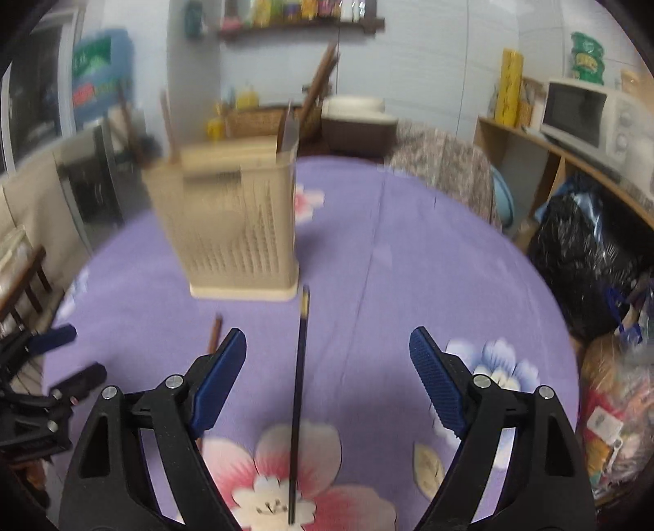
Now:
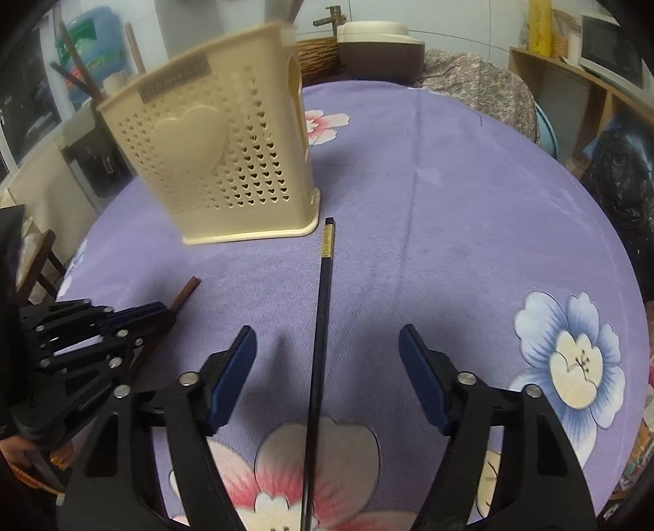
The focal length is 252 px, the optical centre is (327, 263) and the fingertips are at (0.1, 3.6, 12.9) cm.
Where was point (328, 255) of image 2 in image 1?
[305, 318]
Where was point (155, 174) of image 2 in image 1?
[182, 240]
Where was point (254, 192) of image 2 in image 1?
[255, 266]
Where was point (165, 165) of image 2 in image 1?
[191, 236]
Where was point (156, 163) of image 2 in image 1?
[185, 233]
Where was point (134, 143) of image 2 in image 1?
[169, 214]
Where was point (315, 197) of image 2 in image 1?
[296, 270]
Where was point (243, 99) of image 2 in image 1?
[259, 204]
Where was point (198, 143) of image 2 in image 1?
[222, 227]
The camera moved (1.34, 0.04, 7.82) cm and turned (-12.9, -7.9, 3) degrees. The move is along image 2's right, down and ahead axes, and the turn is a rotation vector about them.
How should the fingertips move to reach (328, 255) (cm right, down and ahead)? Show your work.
In image 1: (305, 318)
Lens distortion: small
Corrected for the turn = (305, 318) rotated by (12.9, 7.9, -3) degrees = (341, 260)
Shift in x = 341 − 328 = 13 px
Pixels from centre = 341 − 327 = 14 px
Depth = (focal length × move right − pixels from centre × move ahead) ÷ shift = (252 × 1.34 − 14 × 7.82) ÷ 13 = (337.68 − 109.48) ÷ 13 = 228.2 ÷ 13 = 17.6 cm
Right of the camera = (x − centre x) × depth ÷ focal length = (328 − 327) × 17.6 ÷ 252 = 0.1 cm
Down from the camera = (y − centre y) × depth ÷ focal length = (255 − 263) × 17.6 ÷ 252 = -0.6 cm
From the fingertips = (right, down, depth) − fingertips = (0.1, -0.6, 17.6) − (0.1, 3.6, 12.9) = (0.0, -4.2, 4.7) cm
Between the fingers? no
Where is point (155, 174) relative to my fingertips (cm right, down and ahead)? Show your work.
In image 1: (182, 240)
Lens distortion: too large to triangulate
Estimated depth ≈ 14.7 cm
Right of the camera ≈ -12.8 cm
Down from the camera ≈ -6.7 cm
From the fingertips = (right, down, depth) − fingertips = (-12.8, -6.7, 14.7) − (0.1, 3.6, 12.9) = (-12.9, -10.3, 1.8) cm
Between the fingers? no
